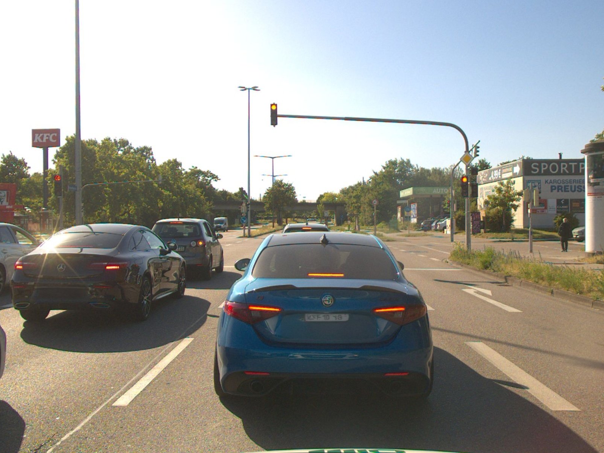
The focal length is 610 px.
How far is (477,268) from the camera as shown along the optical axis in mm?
19998

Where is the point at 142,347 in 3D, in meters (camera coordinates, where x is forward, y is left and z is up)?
(7.57, 1.95, -1.42)

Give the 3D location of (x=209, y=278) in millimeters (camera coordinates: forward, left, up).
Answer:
(16253, 2445, -1311)

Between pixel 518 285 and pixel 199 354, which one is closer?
pixel 199 354

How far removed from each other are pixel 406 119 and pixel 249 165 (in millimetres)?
38181

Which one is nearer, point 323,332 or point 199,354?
point 323,332

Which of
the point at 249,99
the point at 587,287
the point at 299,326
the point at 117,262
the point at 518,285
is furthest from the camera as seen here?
the point at 249,99

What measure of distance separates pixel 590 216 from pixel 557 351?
1701cm

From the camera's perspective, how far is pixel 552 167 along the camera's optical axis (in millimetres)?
54473

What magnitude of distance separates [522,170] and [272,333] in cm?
5447

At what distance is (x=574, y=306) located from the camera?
11749 mm

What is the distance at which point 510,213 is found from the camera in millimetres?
54187

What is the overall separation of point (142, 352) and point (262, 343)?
128 inches

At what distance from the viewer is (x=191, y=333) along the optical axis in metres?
8.52

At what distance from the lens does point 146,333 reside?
8.48 meters

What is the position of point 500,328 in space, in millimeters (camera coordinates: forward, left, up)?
(9158, -3014, -1471)

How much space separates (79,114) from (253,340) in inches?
933

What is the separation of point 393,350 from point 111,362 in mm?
3590

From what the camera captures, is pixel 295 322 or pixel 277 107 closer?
pixel 295 322

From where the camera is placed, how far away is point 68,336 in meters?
8.27

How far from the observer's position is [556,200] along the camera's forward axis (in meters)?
54.8

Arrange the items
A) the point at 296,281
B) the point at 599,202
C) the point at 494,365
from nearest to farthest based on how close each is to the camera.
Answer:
the point at 296,281, the point at 494,365, the point at 599,202

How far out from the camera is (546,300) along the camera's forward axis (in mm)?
12611
